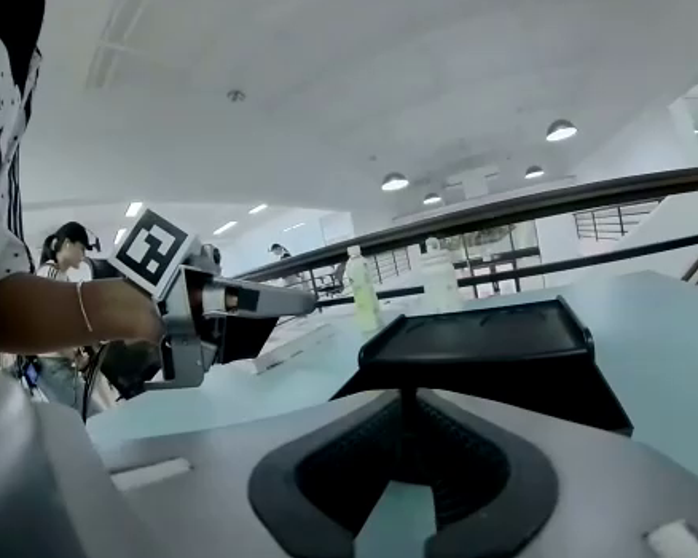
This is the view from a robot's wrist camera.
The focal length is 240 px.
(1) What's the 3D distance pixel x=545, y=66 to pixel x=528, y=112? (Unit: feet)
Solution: 3.7
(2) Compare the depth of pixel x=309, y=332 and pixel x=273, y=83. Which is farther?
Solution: pixel x=273, y=83
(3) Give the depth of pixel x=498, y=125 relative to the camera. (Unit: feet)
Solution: 11.8
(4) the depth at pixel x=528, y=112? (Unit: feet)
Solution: 10.4
